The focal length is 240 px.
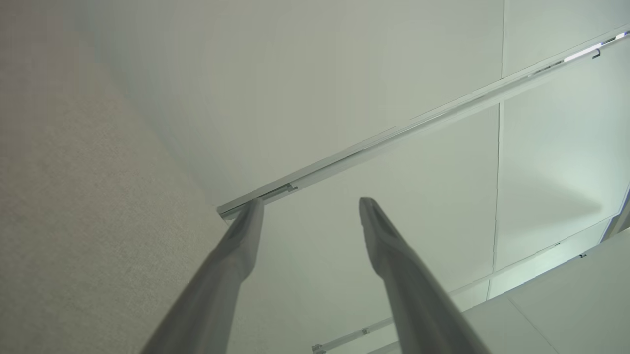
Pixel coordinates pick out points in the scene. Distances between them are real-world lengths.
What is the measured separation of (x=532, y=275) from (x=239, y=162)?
5.211 feet

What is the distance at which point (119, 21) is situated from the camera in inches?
19.45

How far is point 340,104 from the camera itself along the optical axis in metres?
0.699

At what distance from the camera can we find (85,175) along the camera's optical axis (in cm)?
21.4

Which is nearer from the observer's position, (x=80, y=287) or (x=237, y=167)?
(x=80, y=287)

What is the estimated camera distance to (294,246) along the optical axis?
3.063ft

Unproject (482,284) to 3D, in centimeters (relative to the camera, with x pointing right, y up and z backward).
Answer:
(83.9, -48.6, -118.8)

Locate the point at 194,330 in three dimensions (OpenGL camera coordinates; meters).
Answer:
(-0.028, -0.033, -0.055)

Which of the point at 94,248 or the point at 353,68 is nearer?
the point at 94,248

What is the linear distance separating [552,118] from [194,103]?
112.1cm

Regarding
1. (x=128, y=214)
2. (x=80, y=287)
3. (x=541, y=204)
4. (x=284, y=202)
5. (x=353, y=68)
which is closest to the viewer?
(x=80, y=287)

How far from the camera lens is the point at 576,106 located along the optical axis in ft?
2.522

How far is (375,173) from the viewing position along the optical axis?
83.8 centimetres

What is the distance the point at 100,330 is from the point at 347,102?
684 millimetres

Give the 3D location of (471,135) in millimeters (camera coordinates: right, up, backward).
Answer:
(528, 176, -806)

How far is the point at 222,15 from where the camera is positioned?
533 mm

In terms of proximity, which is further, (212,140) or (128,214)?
(212,140)

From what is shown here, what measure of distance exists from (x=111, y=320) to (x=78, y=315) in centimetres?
2.6

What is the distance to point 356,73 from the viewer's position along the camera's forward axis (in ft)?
2.175

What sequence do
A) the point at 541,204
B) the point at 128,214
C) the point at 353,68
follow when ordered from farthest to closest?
the point at 541,204
the point at 353,68
the point at 128,214

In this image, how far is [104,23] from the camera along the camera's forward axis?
48.9 cm

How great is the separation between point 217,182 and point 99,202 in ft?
1.736

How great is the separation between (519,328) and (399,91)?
1.299m
